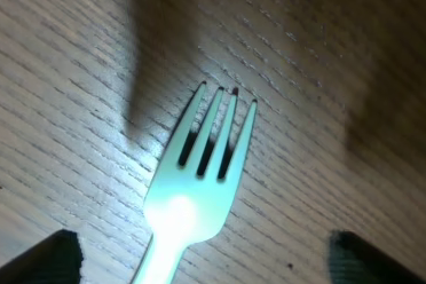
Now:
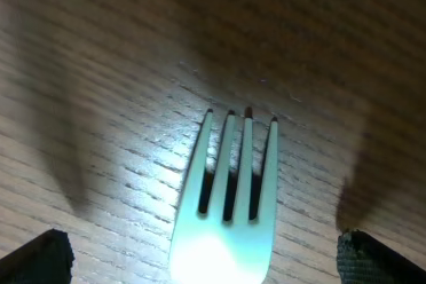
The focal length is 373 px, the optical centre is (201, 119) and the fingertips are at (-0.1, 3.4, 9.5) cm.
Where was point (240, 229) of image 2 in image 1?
[208, 184]
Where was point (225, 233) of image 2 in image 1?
[194, 187]
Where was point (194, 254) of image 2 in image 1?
[165, 202]
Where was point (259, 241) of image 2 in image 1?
[221, 200]
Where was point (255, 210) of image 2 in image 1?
[224, 172]
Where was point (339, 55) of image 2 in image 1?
[317, 58]
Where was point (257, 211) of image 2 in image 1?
[225, 173]
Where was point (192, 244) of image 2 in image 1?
[166, 193]
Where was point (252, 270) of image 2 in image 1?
[209, 225]
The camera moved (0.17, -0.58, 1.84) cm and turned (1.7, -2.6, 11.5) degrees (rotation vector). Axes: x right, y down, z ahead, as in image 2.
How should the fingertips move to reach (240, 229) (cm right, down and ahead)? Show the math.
Match in image 1: (208, 184)
Lens distortion: small
Without the rotation = (208, 184) rotated by (-1.7, 2.6, -11.5) degrees = (239, 191)
Shift in y = 191 - 229 = -38 px
Pixels from centre = 191 - 119 = 72 px
Depth = (focal length * move down - pixels from centre * move ahead) / shift = (373 * (-0.58) - 72 * 1.84) / (-38) = (-216.34 - 132.48) / (-38) = -348.82 / (-38) = 9.2 cm
Right of the camera = (x - centre x) * depth / focal length = (240 - 201) * 9.2 / 373 = 1.0 cm
Down from the camera = (y - centre y) * depth / focal length = (229 - 119) * 9.2 / 373 = 2.7 cm
From the fingertips = (right, down, depth) - fingertips = (1.0, 2.7, 9.2) - (-0.1, 3.4, 9.5) = (1.1, -0.7, -0.3) cm
Between the fingers? yes
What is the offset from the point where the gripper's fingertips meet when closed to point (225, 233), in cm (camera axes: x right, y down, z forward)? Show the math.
Match in image 1: (194, 187)
Lens distortion: small
Without the rotation = (194, 187) rotated by (-1.7, 2.6, -11.5) degrees = (226, 197)
Shift in y = 197 - 233 = -36 px
Pixels from centre = 197 - 119 = 78 px
Depth = (focal length * move down - pixels from centre * move ahead) / shift = (373 * (-0.58) - 78 * 1.84) / (-36) = (-216.34 - 143.52) / (-36) = -359.86 / (-36) = 10.0 cm
Right of the camera = (x - centre x) * depth / focal length = (225 - 201) * 10.0 / 373 = 0.6 cm
Down from the camera = (y - centre y) * depth / focal length = (233 - 119) * 10.0 / 373 = 3.1 cm
From the fingertips = (right, down, depth) - fingertips = (0.6, 3.1, 10.0) - (-0.1, 3.4, 9.5) = (0.7, -0.3, 0.5) cm
Between the fingers? maybe
